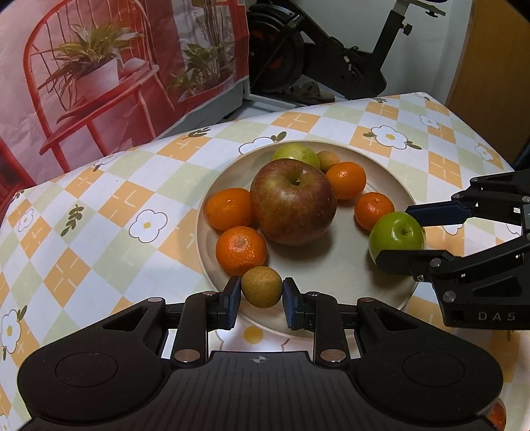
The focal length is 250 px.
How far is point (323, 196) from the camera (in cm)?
16.8
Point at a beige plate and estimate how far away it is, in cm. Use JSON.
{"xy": [335, 265], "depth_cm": 19.5}
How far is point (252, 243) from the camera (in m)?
0.179
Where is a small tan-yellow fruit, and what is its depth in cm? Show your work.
Location: (260, 281)
Endpoints: (261, 266), (261, 307)
Size in pixels = 307 - 266 = 41 px
True size ~ 2.5 cm
Distance from the camera = focal length * true size / size in pixels = 250 * 2.5 / 41 = 15.2 cm
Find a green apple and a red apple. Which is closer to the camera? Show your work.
Green apple: at (298, 152), depth ~ 21.3 cm
Red apple: at (293, 201), depth ~ 16.3 cm
Depths: 16.3 < 21.3
Answer: red apple
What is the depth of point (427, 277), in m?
0.122
